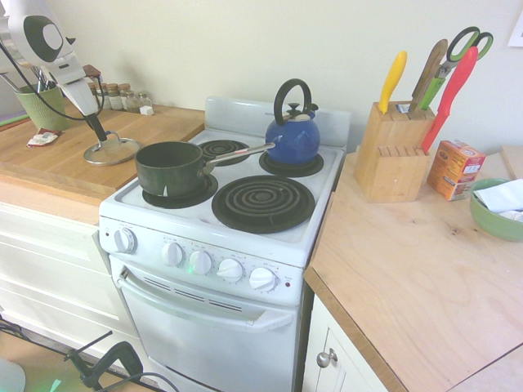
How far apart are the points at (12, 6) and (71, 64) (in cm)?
13.8
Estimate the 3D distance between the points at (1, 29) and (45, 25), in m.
0.075
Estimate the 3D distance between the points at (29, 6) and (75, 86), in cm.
16.6
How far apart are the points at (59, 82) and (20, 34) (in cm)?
12.0
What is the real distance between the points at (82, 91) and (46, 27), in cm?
14.0
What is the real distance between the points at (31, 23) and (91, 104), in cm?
19.1
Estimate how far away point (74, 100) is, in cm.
73.9
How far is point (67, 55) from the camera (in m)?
0.739
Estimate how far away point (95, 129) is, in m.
0.837
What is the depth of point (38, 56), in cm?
63.8
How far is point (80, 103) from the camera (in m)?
0.747
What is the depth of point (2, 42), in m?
0.610
